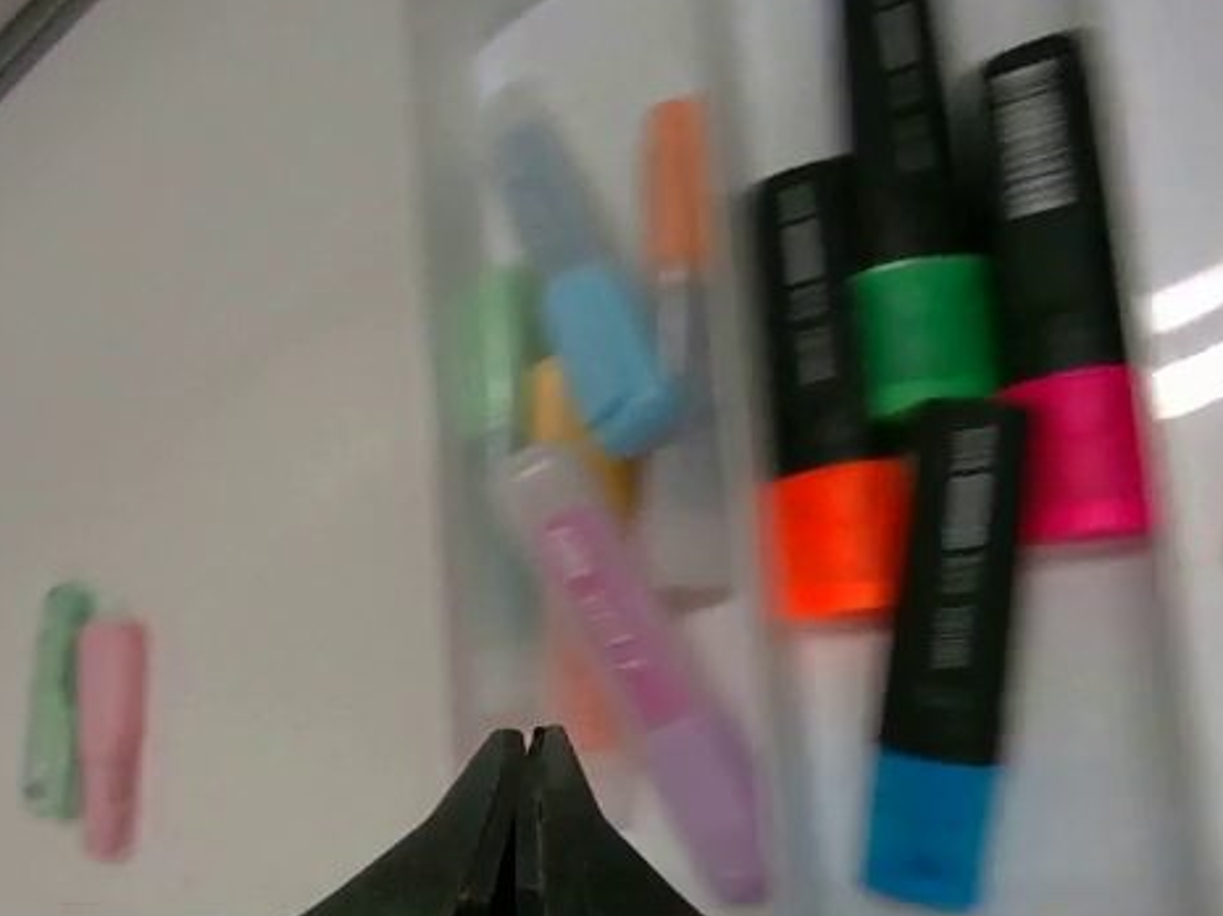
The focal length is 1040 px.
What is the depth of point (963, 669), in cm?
20.9
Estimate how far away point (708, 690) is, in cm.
23.7
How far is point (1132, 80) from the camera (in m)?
0.214
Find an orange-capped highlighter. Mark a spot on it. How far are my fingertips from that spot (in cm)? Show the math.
Where the fingertips would meet: pixel (531, 750), depth: about 14.9 cm
Orange-capped highlighter: pixel (840, 490), depth: about 22.8 cm
Forward = object depth - fingertip depth = 22.8 - 14.9 = 7.9 cm
Right of the fingertips: about 6.5 cm
Down from the fingertips: about -4.6 cm
Distance = sqrt(forward^2 + right^2 + down^2) = sqrt(7.9^2 + 6.5^2 + (-4.6)^2) = 11.2 cm
